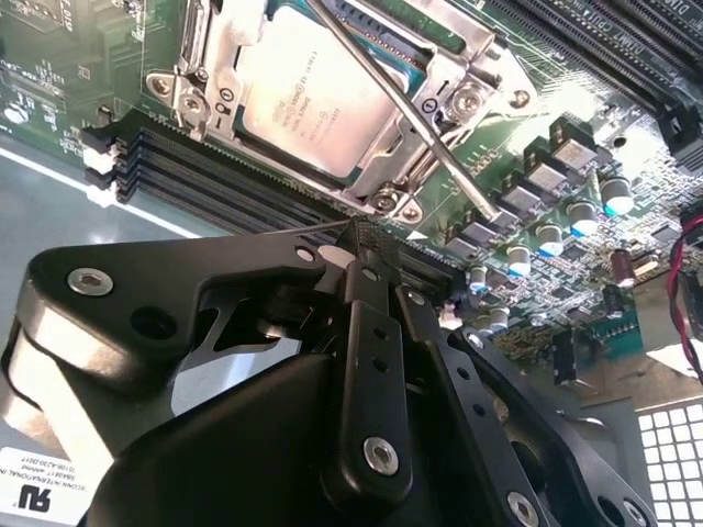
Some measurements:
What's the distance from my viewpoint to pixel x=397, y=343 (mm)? 93
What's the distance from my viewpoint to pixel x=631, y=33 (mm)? 99
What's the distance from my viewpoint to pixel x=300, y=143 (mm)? 136
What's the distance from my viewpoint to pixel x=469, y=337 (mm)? 120
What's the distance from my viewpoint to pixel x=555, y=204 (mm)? 144
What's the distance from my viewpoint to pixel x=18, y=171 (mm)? 170
